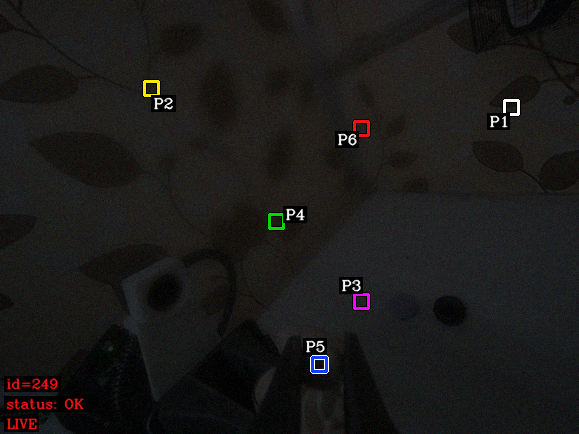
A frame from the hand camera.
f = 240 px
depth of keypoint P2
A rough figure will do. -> 55 centimeters
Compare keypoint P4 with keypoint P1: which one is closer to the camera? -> keypoint P1
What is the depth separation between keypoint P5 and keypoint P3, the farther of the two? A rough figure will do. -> 43 centimeters
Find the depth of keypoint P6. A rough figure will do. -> 78 centimeters
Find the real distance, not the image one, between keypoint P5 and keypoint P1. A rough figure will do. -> 64 centimeters
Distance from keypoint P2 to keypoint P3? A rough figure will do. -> 62 centimeters
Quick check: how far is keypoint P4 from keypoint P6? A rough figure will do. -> 40 centimeters
